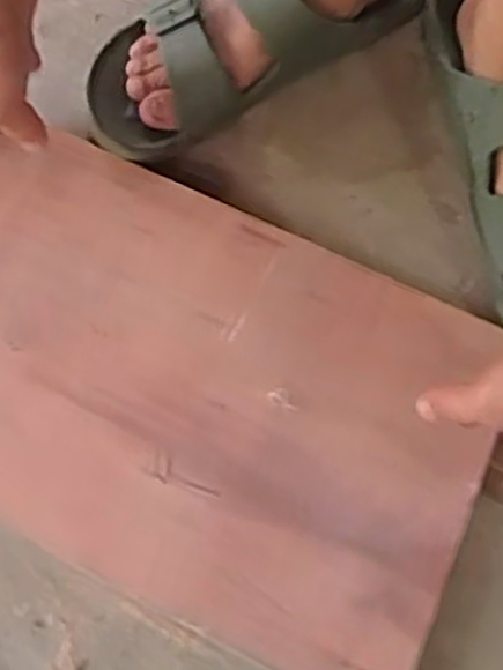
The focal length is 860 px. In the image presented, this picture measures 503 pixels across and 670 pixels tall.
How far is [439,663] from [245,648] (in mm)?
112

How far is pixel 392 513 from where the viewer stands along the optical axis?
518 millimetres

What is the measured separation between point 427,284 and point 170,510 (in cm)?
22.9

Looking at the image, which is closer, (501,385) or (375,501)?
(501,385)

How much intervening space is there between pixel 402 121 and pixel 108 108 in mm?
222

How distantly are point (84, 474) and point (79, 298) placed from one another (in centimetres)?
11.2

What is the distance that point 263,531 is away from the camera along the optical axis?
0.517 metres

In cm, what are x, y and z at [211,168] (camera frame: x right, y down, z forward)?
(-2.9, -12.0, 61.1)

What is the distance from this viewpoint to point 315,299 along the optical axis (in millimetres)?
567

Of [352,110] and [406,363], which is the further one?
[352,110]

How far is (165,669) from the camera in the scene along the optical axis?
51.2cm

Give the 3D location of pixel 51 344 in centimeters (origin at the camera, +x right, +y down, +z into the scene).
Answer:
(-12.6, 0.5, 54.7)

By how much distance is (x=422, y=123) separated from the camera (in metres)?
0.644

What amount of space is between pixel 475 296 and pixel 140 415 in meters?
0.238

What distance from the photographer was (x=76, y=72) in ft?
2.121

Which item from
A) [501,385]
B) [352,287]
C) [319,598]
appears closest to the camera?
[501,385]

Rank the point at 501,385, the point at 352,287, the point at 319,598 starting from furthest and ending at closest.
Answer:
the point at 352,287 > the point at 319,598 > the point at 501,385

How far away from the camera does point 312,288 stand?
57.0 centimetres

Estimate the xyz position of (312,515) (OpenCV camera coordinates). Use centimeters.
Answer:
(3.6, 10.4, 52.0)

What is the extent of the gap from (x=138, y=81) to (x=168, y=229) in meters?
0.119

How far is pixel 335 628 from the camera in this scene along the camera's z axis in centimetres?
50.0

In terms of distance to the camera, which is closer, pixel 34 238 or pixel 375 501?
pixel 375 501

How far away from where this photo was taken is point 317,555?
512mm
